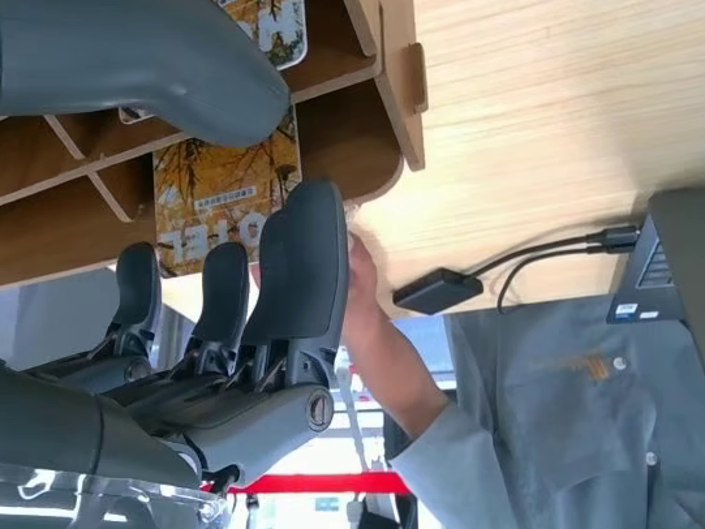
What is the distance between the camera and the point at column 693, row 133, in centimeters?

37

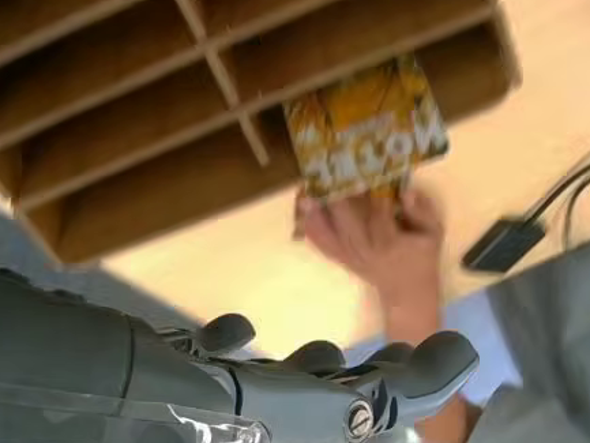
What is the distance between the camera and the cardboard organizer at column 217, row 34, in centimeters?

21

